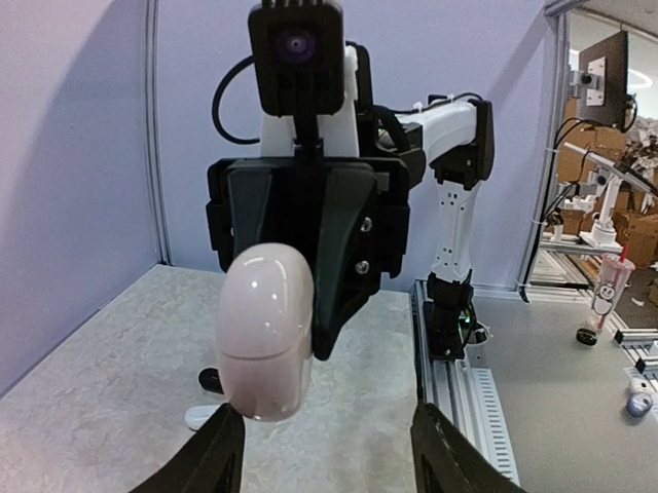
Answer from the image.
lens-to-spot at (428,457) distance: 7.4 centimetres
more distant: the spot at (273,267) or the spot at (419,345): the spot at (419,345)
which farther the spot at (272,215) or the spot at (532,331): the spot at (532,331)
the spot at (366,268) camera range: 15.9 centimetres
